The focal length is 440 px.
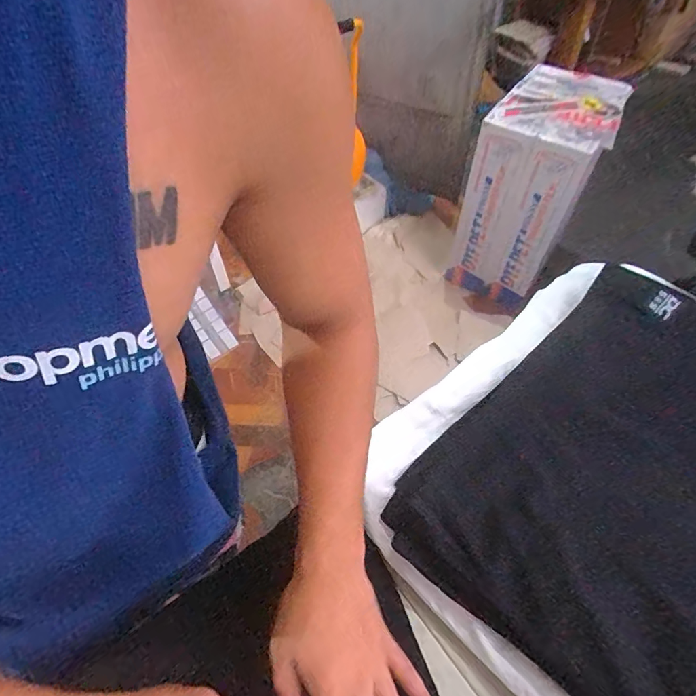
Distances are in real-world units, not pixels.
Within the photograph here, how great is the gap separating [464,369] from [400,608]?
27.1 cm

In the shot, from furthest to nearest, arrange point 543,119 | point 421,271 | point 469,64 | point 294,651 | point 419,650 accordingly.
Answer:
point 421,271 → point 469,64 → point 543,119 → point 419,650 → point 294,651

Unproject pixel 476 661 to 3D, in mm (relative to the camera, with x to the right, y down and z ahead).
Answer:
(114, 279, 391)

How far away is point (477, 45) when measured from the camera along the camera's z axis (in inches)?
59.74

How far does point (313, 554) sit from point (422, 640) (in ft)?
0.478

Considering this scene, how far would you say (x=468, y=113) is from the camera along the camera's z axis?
1815mm

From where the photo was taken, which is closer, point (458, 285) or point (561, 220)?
point (561, 220)

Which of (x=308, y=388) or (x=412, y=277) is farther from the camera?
(x=412, y=277)

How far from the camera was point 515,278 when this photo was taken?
5.514ft

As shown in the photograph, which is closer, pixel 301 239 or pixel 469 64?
pixel 301 239

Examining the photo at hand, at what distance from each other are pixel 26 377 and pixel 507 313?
175.2cm

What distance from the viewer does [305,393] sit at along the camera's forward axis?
14.41 inches

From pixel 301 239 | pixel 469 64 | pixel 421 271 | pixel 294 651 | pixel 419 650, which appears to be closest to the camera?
pixel 301 239

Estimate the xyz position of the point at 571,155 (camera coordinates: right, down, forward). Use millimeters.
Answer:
(609, -525, 1198)

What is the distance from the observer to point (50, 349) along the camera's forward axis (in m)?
0.178

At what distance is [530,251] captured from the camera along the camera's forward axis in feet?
5.225

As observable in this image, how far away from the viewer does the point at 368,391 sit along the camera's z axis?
0.367m

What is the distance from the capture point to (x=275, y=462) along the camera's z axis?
1332mm

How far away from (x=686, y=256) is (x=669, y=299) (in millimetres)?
1617

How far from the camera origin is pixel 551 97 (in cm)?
135.8

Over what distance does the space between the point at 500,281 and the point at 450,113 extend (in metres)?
0.734

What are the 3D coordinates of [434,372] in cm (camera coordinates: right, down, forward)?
(30.8, 8.8, 156.5)

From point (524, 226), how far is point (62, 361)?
5.183 feet
